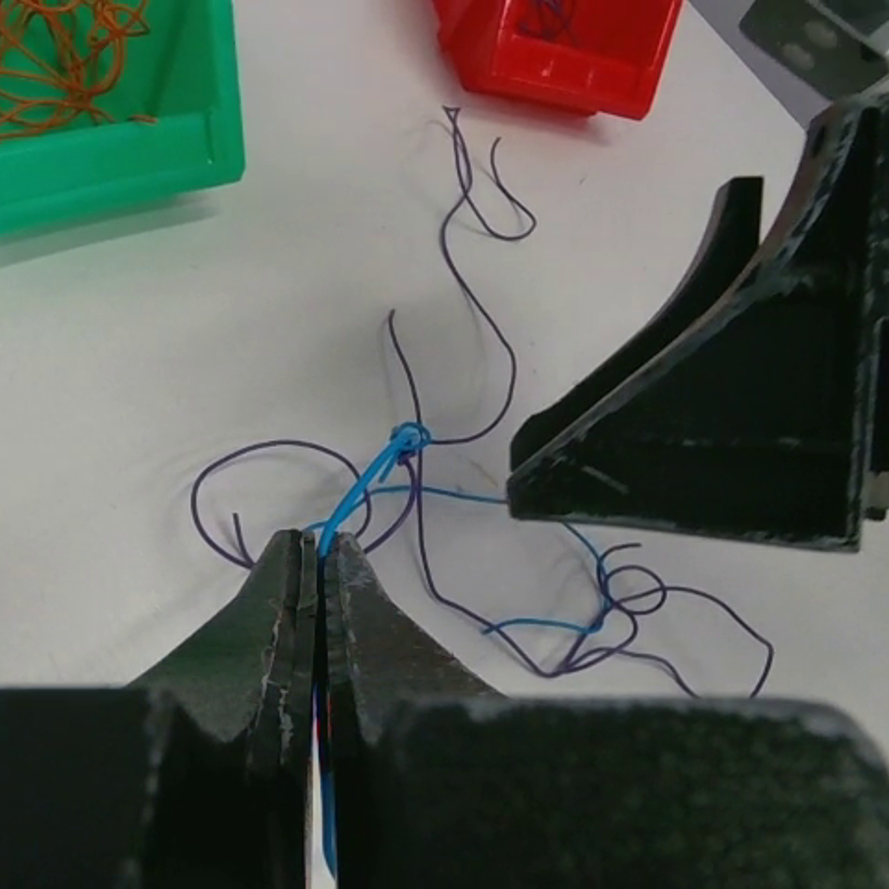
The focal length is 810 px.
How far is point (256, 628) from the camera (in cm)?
9.6
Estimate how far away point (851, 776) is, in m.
0.032
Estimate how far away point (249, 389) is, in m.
0.322
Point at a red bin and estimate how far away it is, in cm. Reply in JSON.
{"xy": [563, 54], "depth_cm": 44.7}
